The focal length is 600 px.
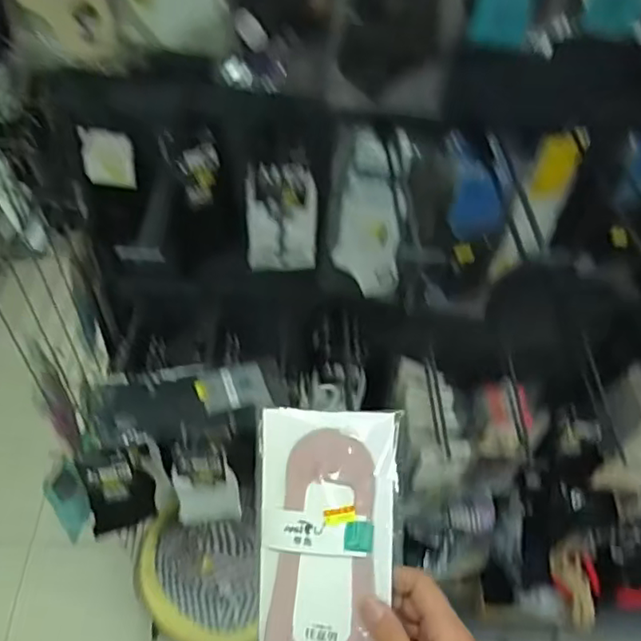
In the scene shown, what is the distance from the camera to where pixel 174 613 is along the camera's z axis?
1288mm

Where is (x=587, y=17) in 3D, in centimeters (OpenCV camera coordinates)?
(28.5, -31.7, 68.8)

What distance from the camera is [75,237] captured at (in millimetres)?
952

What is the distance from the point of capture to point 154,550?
131.8 centimetres

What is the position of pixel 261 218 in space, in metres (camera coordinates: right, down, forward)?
(-0.087, -0.140, 0.876)

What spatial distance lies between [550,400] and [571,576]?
2.063 ft

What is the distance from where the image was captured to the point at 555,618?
126.1cm

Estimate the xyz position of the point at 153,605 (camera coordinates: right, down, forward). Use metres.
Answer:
(-0.387, 0.665, 1.307)

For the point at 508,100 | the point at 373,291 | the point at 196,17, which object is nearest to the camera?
the point at 196,17

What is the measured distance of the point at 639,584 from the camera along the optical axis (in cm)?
149.9

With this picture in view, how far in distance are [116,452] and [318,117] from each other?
1.689ft

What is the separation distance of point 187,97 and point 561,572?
1.284m

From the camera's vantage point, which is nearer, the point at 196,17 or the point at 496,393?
the point at 196,17

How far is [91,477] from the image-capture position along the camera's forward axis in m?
0.816

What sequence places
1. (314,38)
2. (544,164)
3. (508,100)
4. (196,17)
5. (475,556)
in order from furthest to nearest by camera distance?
(475,556)
(544,164)
(508,100)
(314,38)
(196,17)

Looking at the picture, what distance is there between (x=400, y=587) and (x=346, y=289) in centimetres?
60.0

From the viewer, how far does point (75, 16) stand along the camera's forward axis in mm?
629

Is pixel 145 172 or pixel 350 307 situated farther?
pixel 350 307

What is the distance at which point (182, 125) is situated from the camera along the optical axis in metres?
0.800

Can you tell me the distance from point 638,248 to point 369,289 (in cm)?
40.4

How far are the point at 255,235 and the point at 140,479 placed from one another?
15.75 inches

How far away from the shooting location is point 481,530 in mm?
1253

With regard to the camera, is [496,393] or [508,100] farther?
[496,393]
